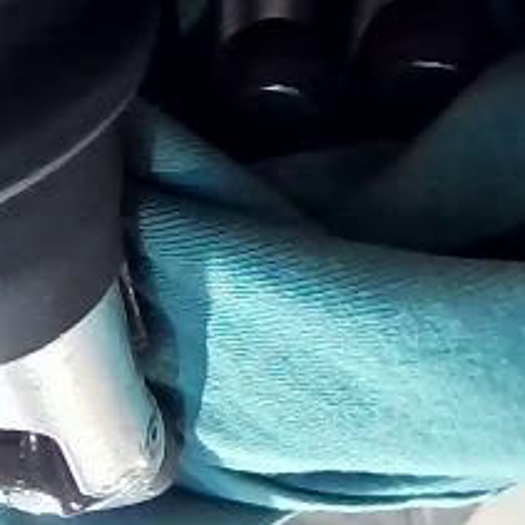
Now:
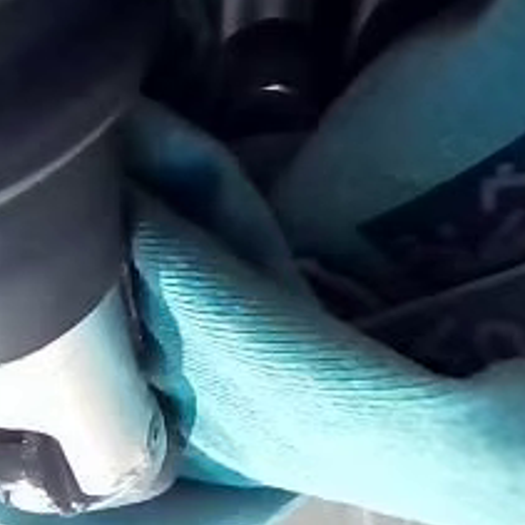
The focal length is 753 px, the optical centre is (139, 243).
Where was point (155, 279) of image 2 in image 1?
moved
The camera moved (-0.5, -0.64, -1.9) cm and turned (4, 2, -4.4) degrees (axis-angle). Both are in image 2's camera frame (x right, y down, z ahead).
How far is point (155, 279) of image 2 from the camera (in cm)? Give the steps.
In image 1: it moved, so can't triangulate
Depth ~ 6.9 cm
